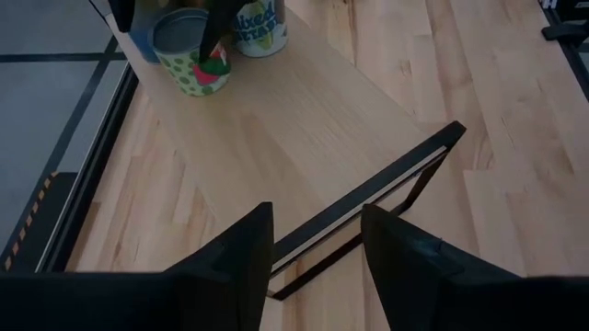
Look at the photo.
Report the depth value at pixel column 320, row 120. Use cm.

28.1

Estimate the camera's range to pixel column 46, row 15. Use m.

2.075

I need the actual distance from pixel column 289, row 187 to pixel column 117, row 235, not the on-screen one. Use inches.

11.4

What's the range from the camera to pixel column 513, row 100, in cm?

44.6

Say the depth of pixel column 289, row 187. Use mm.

253

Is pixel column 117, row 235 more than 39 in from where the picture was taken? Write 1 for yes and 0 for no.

0

